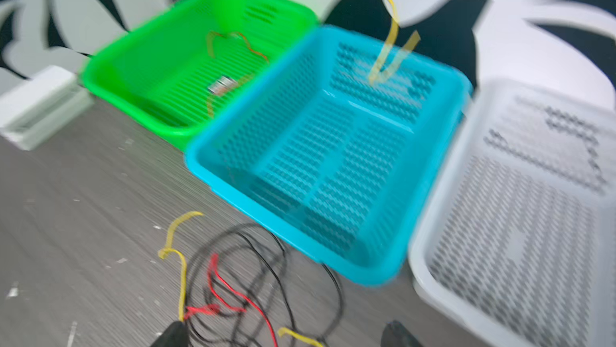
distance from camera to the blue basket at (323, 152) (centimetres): 45
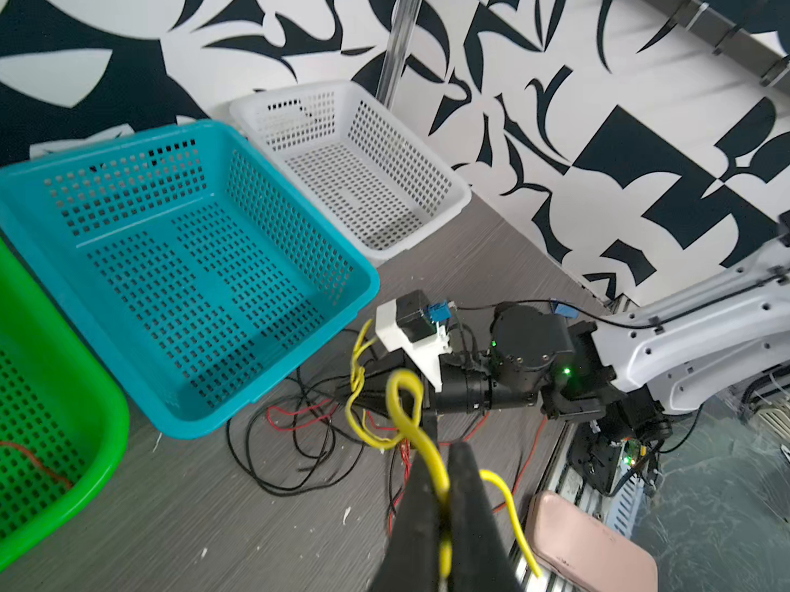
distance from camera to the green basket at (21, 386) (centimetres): 36
